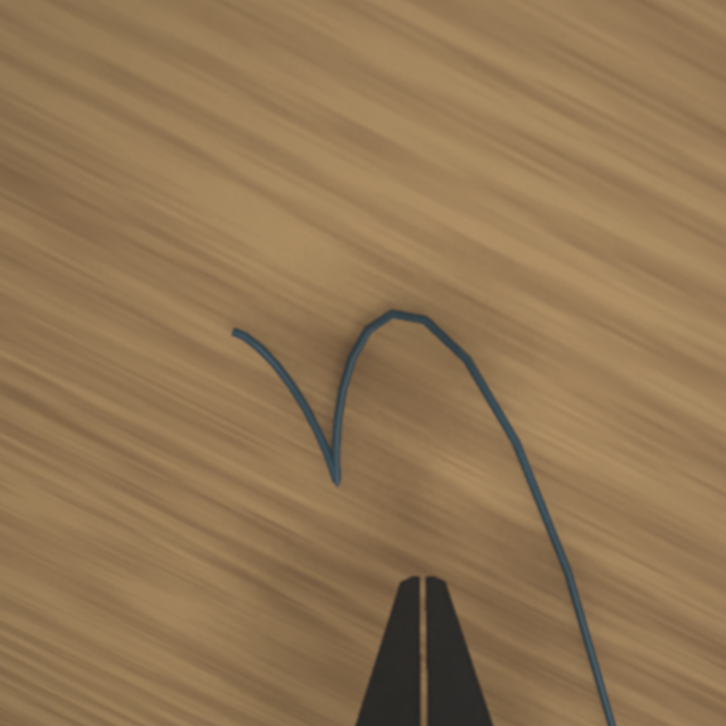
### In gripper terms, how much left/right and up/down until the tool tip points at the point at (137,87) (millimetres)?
Left by 85 millimeters / up by 70 millimeters

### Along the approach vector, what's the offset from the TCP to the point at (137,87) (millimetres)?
138 millimeters

